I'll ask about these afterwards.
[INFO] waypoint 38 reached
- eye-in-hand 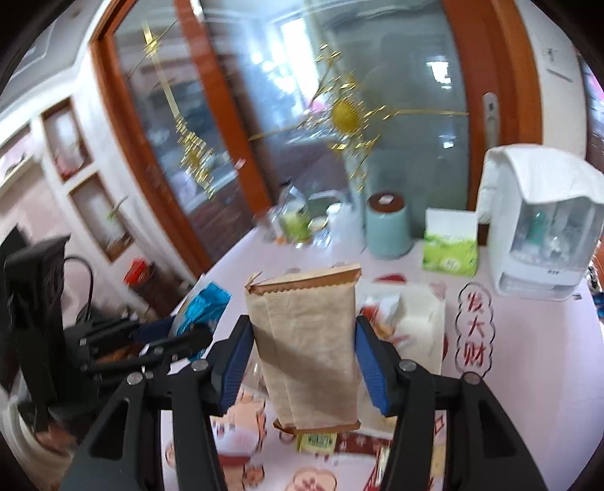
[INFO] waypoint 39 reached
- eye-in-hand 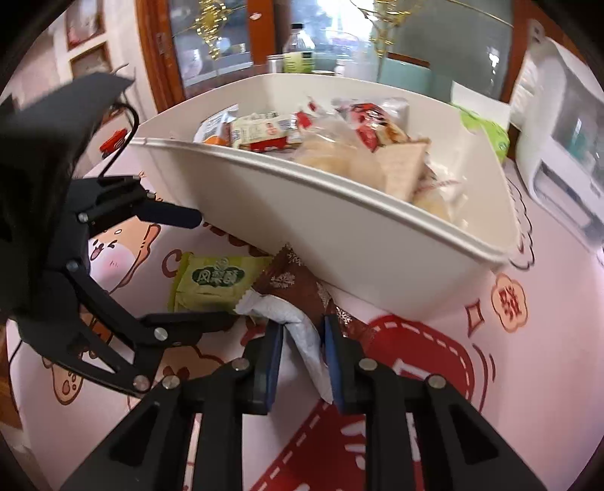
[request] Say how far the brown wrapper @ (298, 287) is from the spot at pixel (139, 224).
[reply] Close to 195 millimetres.
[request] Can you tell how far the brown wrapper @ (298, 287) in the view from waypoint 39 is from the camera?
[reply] 126 millimetres.
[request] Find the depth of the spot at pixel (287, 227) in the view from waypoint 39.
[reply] It's about 124 millimetres away.
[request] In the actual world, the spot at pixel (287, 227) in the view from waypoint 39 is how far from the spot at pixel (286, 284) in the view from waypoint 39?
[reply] Roughly 31 millimetres in a straight line.
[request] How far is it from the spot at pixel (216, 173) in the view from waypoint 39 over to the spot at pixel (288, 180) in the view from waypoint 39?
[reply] The distance is about 52 millimetres.
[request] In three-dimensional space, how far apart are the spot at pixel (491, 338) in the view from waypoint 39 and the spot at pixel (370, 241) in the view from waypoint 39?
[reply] approx 131 millimetres
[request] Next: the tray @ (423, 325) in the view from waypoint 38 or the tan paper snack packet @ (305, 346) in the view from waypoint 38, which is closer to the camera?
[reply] Should be the tan paper snack packet.
